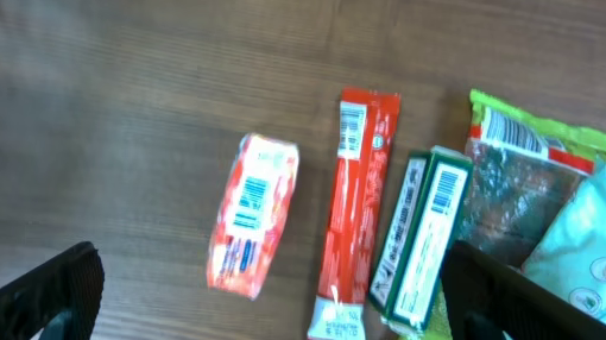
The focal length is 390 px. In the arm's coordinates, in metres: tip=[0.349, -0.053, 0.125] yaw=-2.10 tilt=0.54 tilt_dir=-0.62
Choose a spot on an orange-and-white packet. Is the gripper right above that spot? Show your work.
Orange-and-white packet: at (247, 231)
Spot straight below the gripper: (261, 214)
Gap right in the picture ≈ -0.006 m
Gap up in the picture ≈ -0.008 m
Picture right, in the arm's axes = (cos(yaw), sin(yaw)) = (cos(-2.10), sin(-2.10)) = (-0.505, -0.863)
Picture up, in the arm's axes = (-sin(yaw), cos(yaw)) = (0.863, -0.505)
Move = gap right * picture right + gap up * picture up = -0.006 * (-0.505, -0.863) + (-0.008) * (0.863, -0.505) = (-0.004, 0.009) m
New position = tip + move = (0.349, -0.053) + (-0.004, 0.009) = (0.345, -0.044) m
Length of the move = sqrt((-0.004)^2 + 0.009^2) = 0.010 m
Lined up (within 0.02 m)? 0.010 < 0.02, so yes
